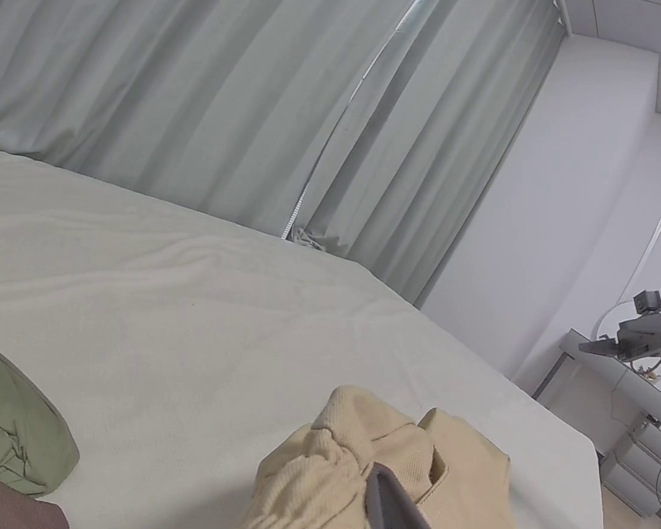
So how far away from us is point [71, 375] in this picture? Roughly is fine.
Answer: around 24 cm
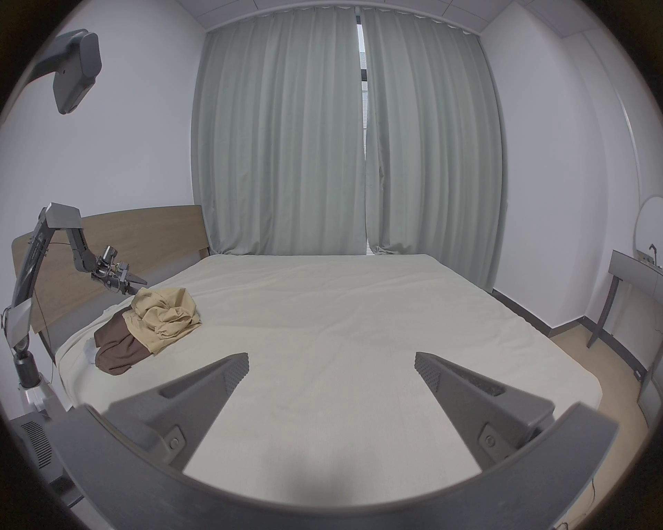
So how far away from us is point [253, 348] in this picture? Roughly is fine.
Answer: around 47 cm
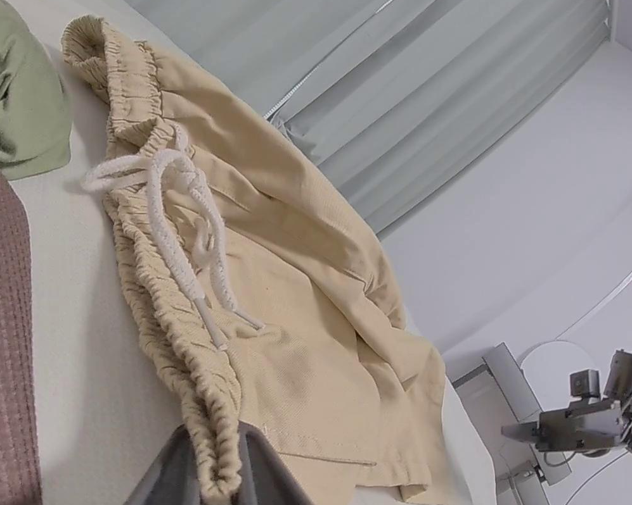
So how far away from us is point [45, 305] in this picture? Roughly is fine.
Answer: around 8 cm
